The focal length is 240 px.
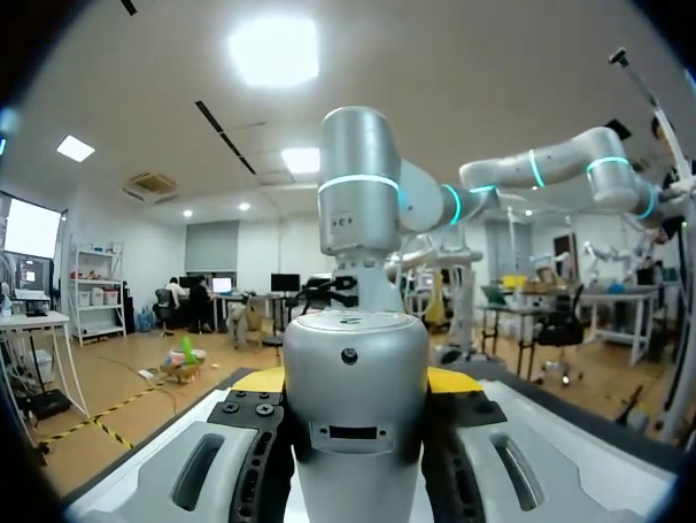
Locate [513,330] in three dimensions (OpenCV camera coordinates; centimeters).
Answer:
(247.6, 103.6, 293.1)

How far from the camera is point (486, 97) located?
162.1cm

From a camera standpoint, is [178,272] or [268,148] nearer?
[268,148]

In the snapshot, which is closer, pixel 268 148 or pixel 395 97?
pixel 395 97

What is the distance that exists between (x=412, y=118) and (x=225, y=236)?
442.7 cm

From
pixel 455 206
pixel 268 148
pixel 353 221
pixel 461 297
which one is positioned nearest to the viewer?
pixel 353 221

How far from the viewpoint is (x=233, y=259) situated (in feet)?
15.95

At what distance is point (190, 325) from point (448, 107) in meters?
5.71

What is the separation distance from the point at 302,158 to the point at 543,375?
12.392ft

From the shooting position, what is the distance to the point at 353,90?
177.0 centimetres

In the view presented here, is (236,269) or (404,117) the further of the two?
(236,269)

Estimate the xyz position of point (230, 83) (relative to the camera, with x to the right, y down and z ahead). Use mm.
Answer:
(-1027, -1511, 1476)

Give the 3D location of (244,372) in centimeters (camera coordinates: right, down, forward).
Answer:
(-27.0, 28.3, 53.7)

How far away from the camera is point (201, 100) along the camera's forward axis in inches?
62.08

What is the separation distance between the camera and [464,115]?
197.1 centimetres

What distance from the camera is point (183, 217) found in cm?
447.1

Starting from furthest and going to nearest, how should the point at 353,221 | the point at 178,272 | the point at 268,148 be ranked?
1. the point at 178,272
2. the point at 268,148
3. the point at 353,221

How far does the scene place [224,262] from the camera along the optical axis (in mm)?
4831

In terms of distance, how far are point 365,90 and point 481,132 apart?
1441 mm

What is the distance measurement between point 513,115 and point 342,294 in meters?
2.78

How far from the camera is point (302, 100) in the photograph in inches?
74.11

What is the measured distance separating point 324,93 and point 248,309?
112.80 inches

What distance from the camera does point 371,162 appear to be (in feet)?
0.85
